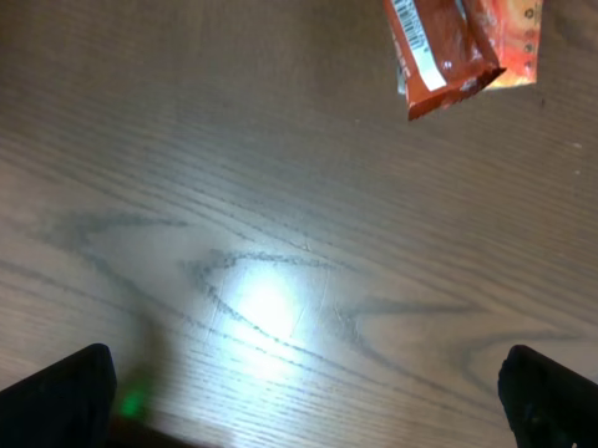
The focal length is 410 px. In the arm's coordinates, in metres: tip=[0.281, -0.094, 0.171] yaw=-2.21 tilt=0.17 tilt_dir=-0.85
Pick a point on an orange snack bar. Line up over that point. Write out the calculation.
Orange snack bar: at (456, 35)
Spot straight below the gripper: (294, 197)
Error right in the picture ≈ 0.080 m
Error up in the picture ≈ 0.094 m
Picture right, in the arm's axes = (cos(yaw), sin(yaw)) = (cos(-2.21), sin(-2.21)) = (-0.597, -0.803)
Picture up, in the arm's axes = (-sin(yaw), cos(yaw)) = (0.803, -0.597)
Move = error right · picture right + error up · picture up = 0.080 · (-0.597, -0.803) + 0.094 · (0.803, -0.597) = (0.028, -0.120) m
Goal = tip + move = (0.281, -0.094) + (0.028, -0.120) = (0.309, -0.214) m
Distance to move = √(0.028² + (-0.120)²) = 0.123 m
Lined up to begin with (within 0.02 m)? 0.123 ≥ 0.02, so no
